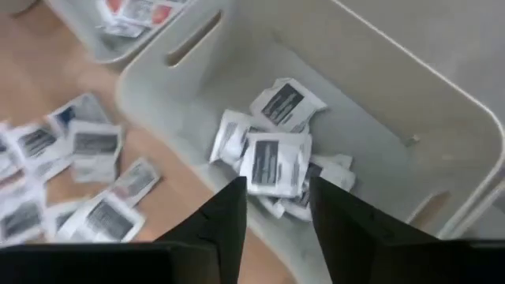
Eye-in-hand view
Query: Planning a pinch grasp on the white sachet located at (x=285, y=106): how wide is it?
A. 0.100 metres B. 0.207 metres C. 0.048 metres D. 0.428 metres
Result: C
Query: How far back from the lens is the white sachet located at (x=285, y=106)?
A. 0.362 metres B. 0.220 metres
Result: B
